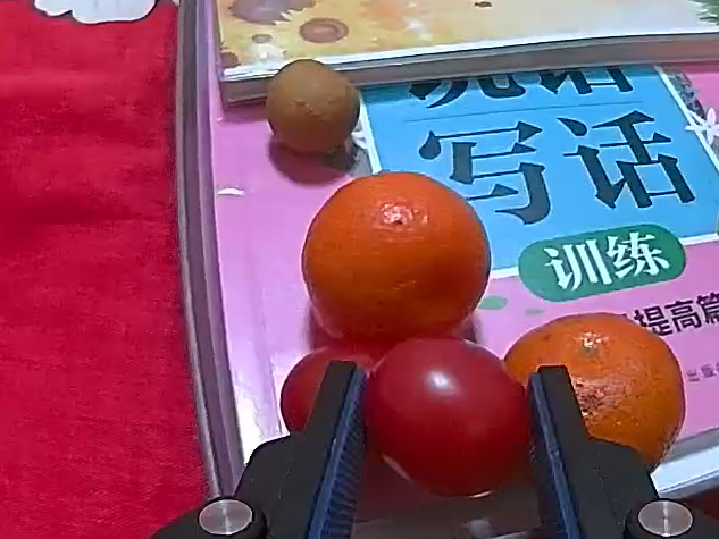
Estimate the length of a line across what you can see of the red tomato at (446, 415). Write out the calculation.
Physical size: about 2.7 cm
Endpoints: (446, 338), (446, 495)
Apparent size = 495 - 338 = 157 px
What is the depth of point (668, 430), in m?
0.132
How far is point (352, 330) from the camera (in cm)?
14.4
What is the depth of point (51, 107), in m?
0.190
